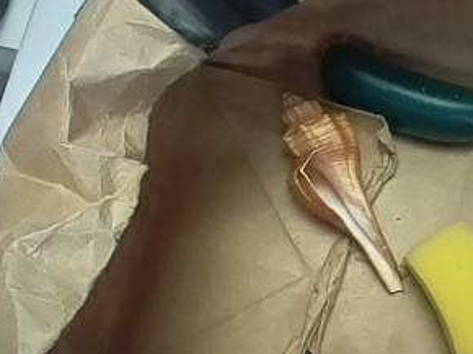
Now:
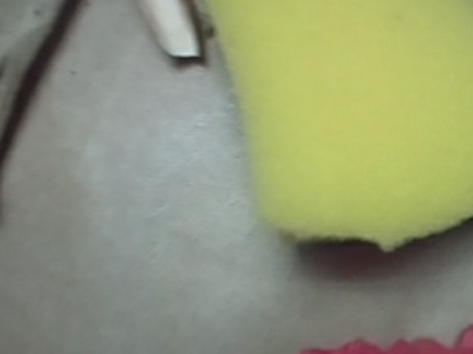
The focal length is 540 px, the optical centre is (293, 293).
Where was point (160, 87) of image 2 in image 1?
[385, 303]
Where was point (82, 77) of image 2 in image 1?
[350, 303]
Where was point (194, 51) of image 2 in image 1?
[399, 288]
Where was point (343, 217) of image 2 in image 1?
out of view
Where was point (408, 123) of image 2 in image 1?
out of view
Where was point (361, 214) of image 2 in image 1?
out of view
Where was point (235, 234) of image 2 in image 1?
out of view
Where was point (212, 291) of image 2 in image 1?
out of view
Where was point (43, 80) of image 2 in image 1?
[332, 306]
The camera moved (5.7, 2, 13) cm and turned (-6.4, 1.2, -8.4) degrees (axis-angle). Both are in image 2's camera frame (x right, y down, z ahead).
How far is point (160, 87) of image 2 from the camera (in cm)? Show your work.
Same point in image 1: (385, 303)
Lens distortion: small
Corrected for the turn = (385, 303) rotated by (6.4, -1.2, 8.4) degrees = (376, 255)
Shift in x = 376 - 160 = 216 px
Pixels from centre = 376 - 293 = 83 px
Depth = (focal length * move right - pixels from centre * move ahead) / shift = (540 * 5.7 - 83 * 13) / 216 = (3078 - 1079) / 216 = 1999 / 216 = 9.3 cm
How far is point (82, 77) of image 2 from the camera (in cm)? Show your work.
Same point in image 1: (350, 303)
Lens distortion: too large to triangulate
Depth ~ 9.3 cm
